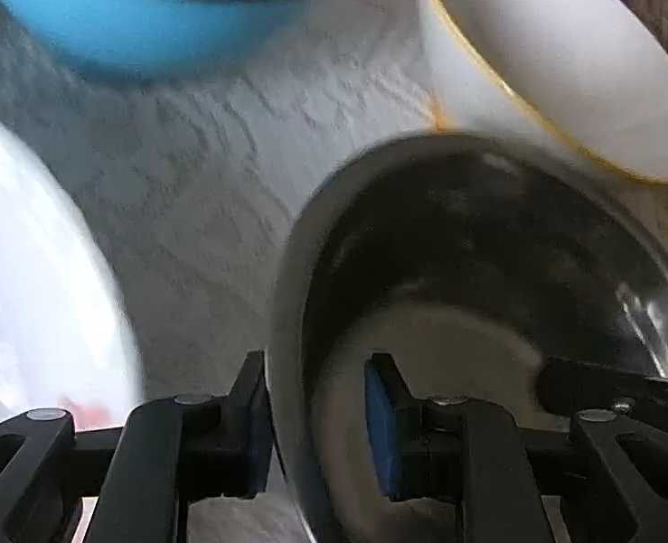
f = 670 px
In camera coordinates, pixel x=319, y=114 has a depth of 27 cm.
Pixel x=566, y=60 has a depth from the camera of 31 cm.
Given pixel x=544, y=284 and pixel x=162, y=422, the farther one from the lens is pixel x=544, y=284.
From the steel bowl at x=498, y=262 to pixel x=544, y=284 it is 2 cm.
